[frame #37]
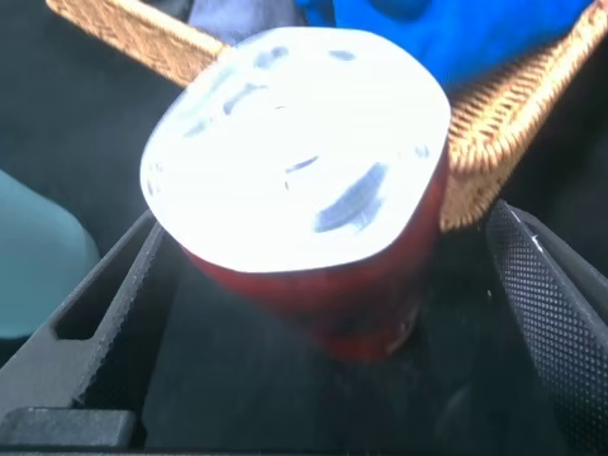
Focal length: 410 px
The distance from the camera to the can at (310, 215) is 6.8cm.
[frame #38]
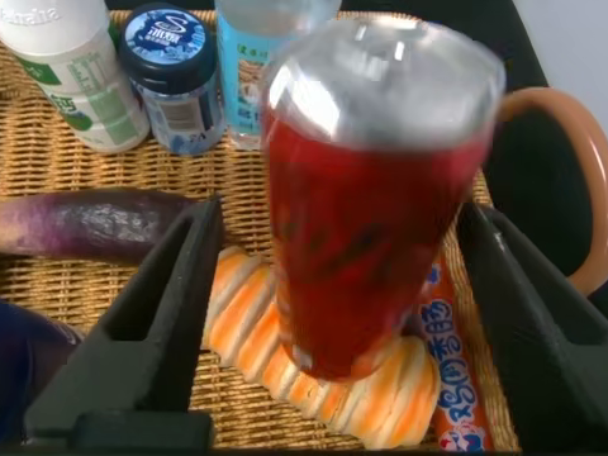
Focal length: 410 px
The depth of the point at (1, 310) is 9.9cm.
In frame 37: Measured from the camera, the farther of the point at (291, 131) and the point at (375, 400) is the point at (375, 400).
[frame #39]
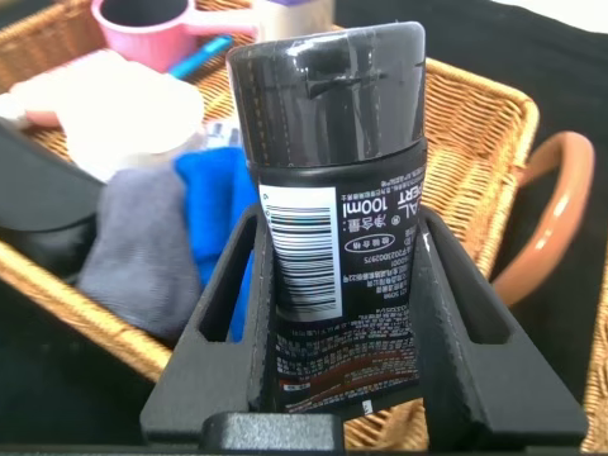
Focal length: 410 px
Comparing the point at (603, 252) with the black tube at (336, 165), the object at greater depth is the point at (603, 252).
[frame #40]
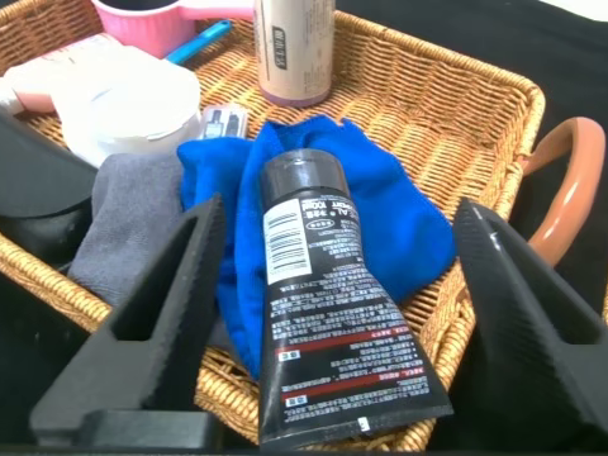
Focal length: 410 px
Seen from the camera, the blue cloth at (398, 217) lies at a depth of 24.6cm.
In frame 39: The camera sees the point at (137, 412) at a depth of 22.7cm.
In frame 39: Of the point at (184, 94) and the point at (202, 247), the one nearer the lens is the point at (202, 247).
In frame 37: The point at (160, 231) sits 10.4cm from the camera.
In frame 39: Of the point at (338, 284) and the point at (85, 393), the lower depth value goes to the point at (338, 284).
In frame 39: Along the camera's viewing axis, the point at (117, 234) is 22.3cm out.
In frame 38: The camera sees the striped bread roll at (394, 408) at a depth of 19.8cm.
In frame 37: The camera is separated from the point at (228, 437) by 19.4cm.
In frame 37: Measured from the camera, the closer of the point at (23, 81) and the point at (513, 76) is the point at (513, 76).
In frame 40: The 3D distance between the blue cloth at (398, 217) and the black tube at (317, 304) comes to 10.2cm.
